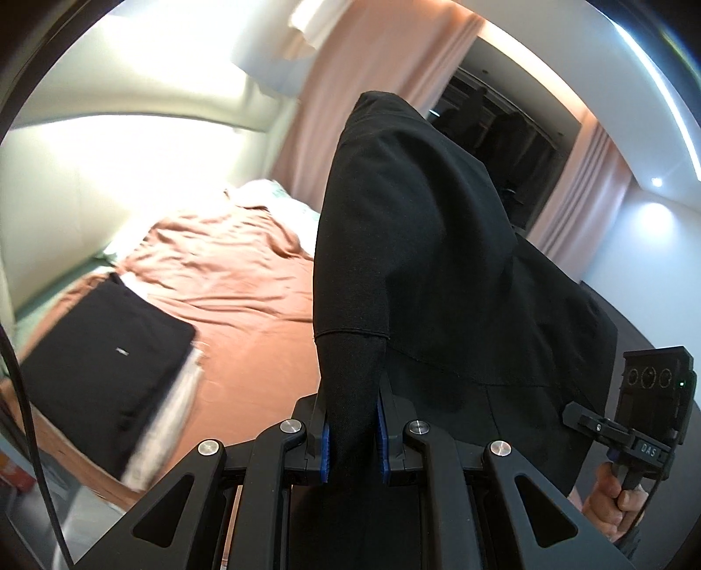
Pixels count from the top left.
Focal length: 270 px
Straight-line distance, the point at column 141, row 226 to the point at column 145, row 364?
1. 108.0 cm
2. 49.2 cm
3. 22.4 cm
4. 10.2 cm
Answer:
2.
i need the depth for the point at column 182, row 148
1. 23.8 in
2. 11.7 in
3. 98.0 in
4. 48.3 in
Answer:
1.
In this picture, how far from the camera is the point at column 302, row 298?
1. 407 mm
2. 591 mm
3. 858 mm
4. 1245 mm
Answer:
3.
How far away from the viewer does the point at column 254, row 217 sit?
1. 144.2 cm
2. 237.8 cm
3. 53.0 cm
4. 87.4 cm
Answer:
4.
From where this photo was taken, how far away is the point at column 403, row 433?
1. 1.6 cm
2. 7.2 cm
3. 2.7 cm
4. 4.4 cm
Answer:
2.
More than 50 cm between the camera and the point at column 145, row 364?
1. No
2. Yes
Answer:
1.
